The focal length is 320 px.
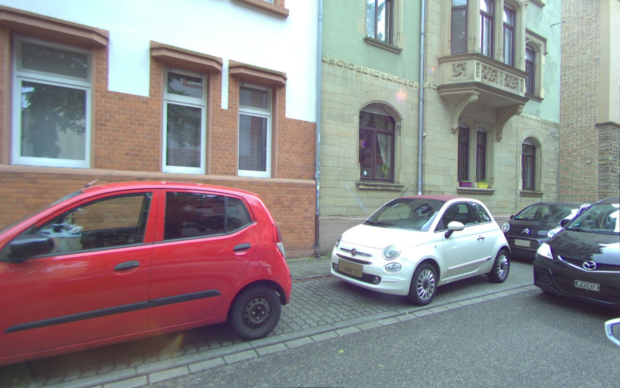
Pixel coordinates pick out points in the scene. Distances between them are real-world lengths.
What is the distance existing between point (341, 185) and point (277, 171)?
1.74 m

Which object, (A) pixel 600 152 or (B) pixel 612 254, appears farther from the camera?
(A) pixel 600 152

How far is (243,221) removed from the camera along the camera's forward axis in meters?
3.39

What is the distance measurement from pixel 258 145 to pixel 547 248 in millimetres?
6905

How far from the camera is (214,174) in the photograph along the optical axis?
244 inches

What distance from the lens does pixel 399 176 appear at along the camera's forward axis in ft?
29.2

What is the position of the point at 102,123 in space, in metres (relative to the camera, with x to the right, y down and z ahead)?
(-3.50, -1.16, 5.31)

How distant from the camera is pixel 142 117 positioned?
221 inches

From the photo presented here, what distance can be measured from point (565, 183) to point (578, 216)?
1583cm

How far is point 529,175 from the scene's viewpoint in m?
13.2

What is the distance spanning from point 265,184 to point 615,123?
20464mm

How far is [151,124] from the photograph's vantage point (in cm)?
568

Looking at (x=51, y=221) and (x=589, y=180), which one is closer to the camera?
(x=51, y=221)

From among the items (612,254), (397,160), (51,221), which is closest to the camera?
(51,221)

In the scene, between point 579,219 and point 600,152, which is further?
point 600,152

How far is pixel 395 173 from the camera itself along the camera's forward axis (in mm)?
8954

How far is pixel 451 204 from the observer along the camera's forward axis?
17.9ft

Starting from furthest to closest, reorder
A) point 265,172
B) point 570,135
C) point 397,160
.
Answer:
1. point 570,135
2. point 397,160
3. point 265,172

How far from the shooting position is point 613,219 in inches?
250

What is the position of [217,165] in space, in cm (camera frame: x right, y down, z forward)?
(-190, -59, 633)

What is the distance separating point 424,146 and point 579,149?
14.2 metres

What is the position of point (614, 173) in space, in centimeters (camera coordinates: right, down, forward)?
(1622, -119, 1708)

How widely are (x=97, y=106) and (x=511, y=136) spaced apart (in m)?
12.5
